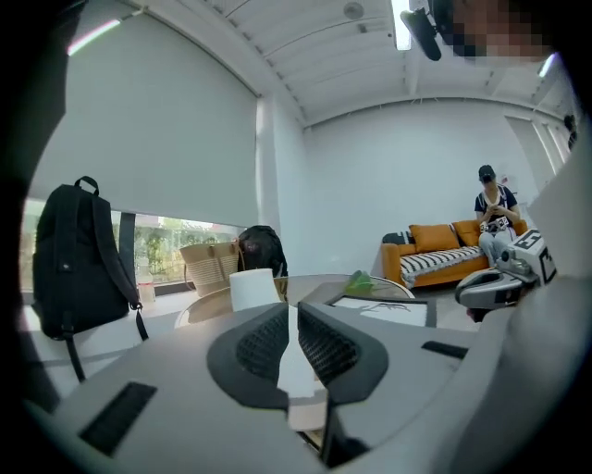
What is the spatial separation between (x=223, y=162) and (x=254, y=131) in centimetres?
71.4

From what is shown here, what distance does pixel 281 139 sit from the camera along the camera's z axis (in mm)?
1395

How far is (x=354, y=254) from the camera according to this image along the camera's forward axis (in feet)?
6.040

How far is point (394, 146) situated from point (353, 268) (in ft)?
6.206

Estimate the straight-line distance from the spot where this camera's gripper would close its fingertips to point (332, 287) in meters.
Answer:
0.353

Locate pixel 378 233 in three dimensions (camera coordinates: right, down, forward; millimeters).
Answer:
(1123, -17, 1711)

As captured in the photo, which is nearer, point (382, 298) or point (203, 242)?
point (382, 298)

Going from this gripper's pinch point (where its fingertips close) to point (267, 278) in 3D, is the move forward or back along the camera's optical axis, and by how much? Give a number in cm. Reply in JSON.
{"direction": "forward", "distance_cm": 9.4}

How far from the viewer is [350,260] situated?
186.2cm

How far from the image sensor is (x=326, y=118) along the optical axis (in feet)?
6.592

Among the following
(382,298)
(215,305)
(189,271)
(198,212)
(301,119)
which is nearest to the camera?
(382,298)

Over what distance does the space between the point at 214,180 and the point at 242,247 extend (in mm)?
521

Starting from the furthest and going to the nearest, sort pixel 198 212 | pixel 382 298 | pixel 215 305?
pixel 198 212 > pixel 215 305 > pixel 382 298

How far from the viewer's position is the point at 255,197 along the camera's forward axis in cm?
124.4

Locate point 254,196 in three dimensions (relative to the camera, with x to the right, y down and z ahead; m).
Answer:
(-0.363, -0.352, 1.239)

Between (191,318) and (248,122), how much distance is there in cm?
173.8

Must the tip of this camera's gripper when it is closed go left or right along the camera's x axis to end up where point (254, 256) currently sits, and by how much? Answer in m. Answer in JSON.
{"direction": "left", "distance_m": 0.240}

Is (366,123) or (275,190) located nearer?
(275,190)

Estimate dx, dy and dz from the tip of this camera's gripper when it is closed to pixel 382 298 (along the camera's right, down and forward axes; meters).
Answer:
(0.179, 0.082, 0.146)

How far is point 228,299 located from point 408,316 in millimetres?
454

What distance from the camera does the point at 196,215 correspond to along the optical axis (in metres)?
0.737

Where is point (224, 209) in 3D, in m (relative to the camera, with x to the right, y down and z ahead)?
(-0.496, -0.180, 0.928)

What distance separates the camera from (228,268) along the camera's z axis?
71.4cm

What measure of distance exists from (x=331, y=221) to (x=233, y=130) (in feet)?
5.386

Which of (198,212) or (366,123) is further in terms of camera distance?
(366,123)

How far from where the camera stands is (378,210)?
1722mm

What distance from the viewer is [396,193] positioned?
1.618 meters
